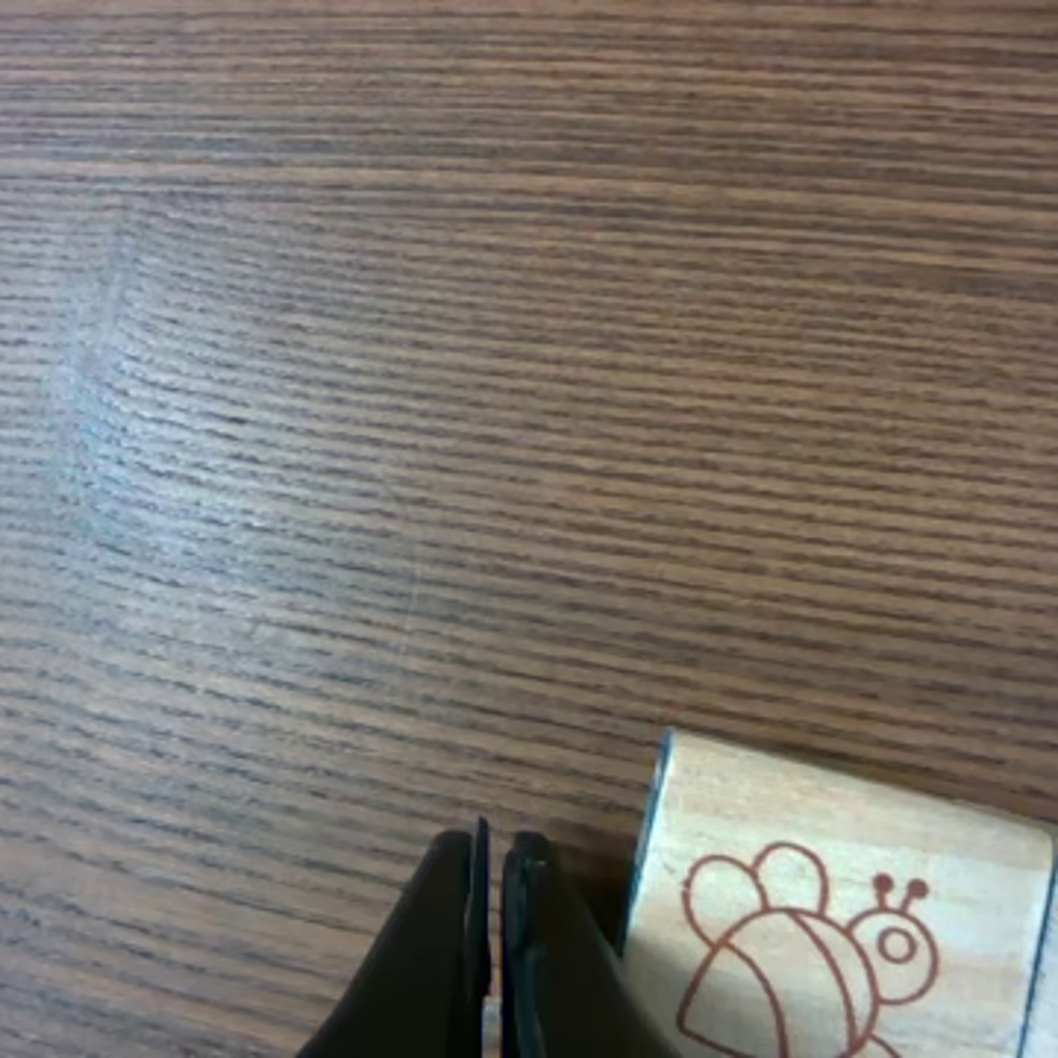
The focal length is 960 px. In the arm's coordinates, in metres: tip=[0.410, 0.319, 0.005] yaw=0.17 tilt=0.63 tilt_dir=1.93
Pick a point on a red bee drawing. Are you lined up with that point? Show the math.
Red bee drawing: pixel (827, 930)
Spot straight below the gripper: (508, 856)
Error right in the image ≈ 0.029 m
Error up in the image ≈ -0.002 m
Image right, in the arm's axes = (cos(yaw), sin(yaw)) = (cos(0.17), sin(0.17)) = (0.986, 0.169)
Image up, in the arm's axes = (-sin(yaw), cos(yaw)) = (-0.169, 0.986)
Move = error right × image right + error up × image up = 0.029 × (0.986, 0.169) + (-0.002) × (-0.169, 0.986) = (0.029, 0.003) m
Target = tip + move = (0.410, 0.319) + (0.029, 0.003) = (0.439, 0.322) m
Length of the move = √(0.029² + 0.003²) = 0.029 m
Lined up (within 0.02 m)? 0.029 ≥ 0.02, so no
